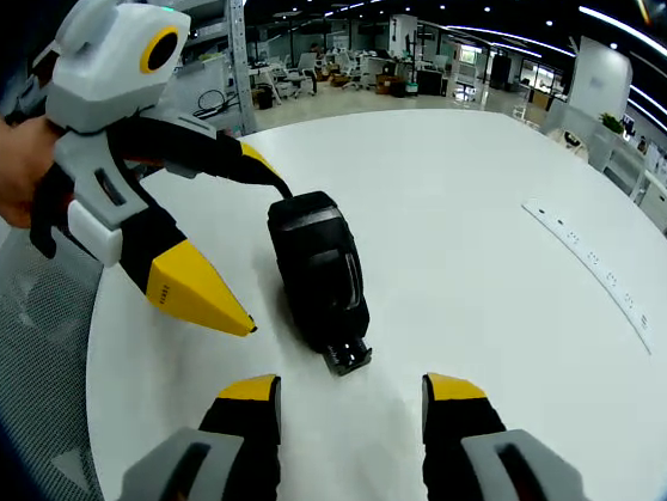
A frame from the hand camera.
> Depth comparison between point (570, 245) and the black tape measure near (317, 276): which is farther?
point (570, 245)
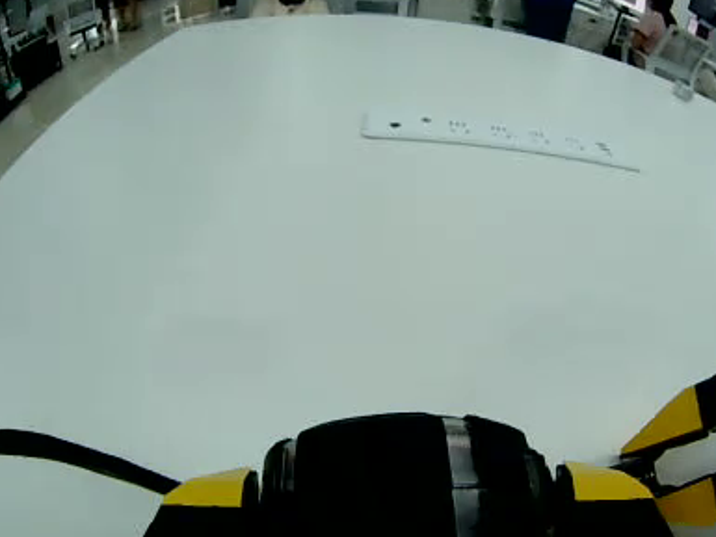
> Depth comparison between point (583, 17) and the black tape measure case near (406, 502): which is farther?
point (583, 17)
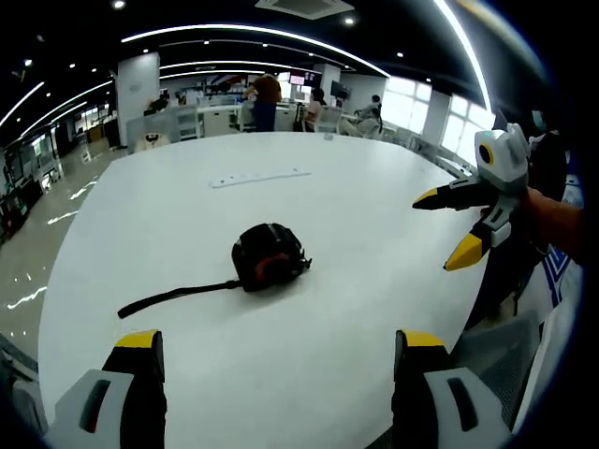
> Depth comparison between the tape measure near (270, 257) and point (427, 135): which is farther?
point (427, 135)
